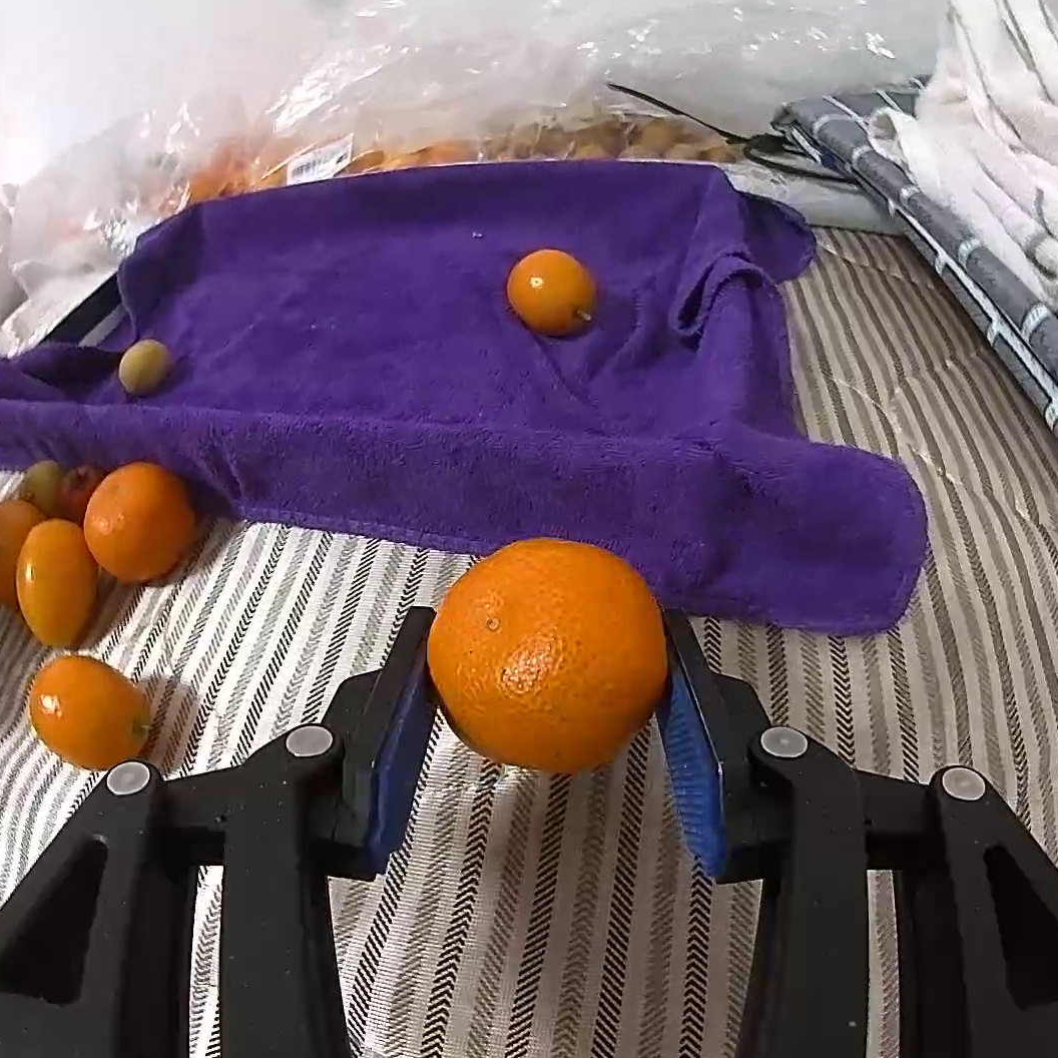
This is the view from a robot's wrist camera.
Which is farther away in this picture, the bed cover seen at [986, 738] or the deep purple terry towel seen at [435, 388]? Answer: The deep purple terry towel
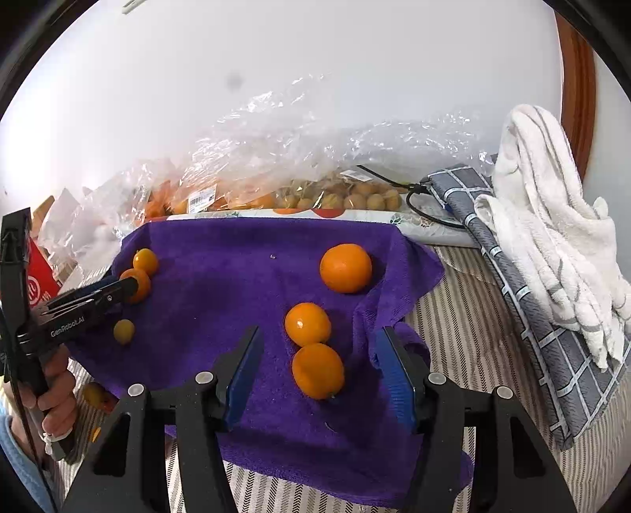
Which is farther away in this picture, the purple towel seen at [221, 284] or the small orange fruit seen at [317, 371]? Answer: The purple towel
